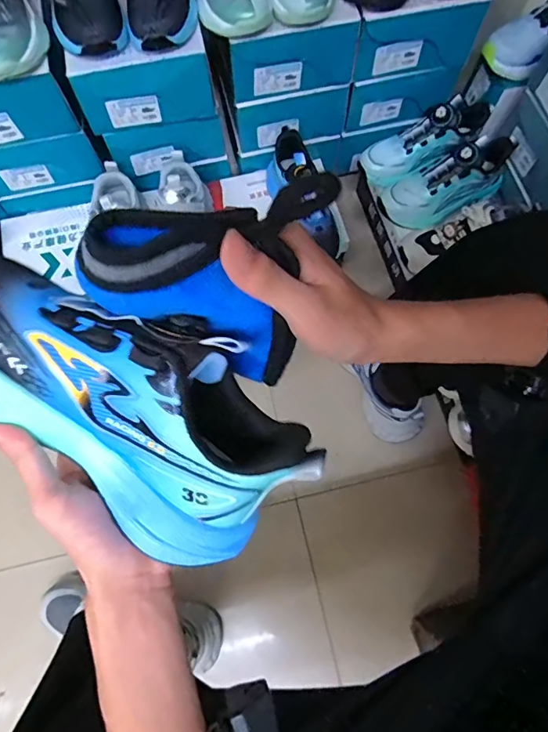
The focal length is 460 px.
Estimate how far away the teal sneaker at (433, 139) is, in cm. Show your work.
Edge pixels: (365, 173), (489, 105)
Physical span across the view ≈ 27.4 cm
Apparent span = sqrt((489 - 365)^2 + (173 - 105)^2) = 141 px
Depth = focal length * physical span / apparent span = 460 * 27.4 / 141 = 89.4 cm
